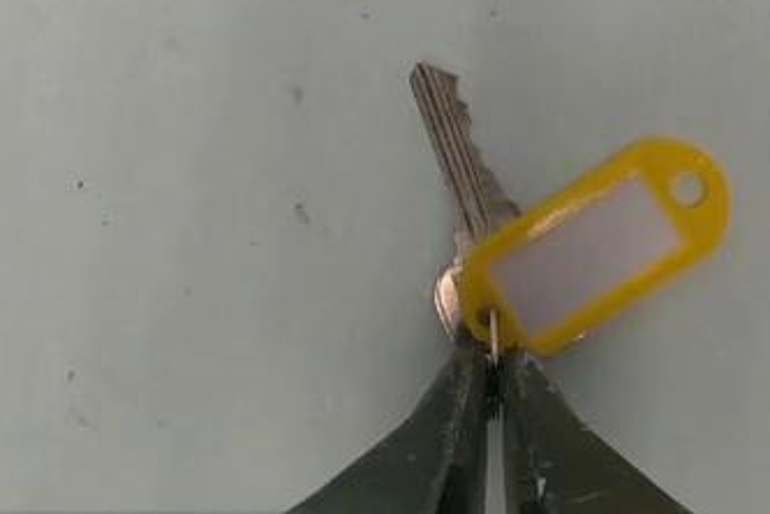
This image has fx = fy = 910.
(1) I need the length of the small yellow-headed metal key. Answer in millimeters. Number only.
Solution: 50
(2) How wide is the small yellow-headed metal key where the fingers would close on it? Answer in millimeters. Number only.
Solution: 22
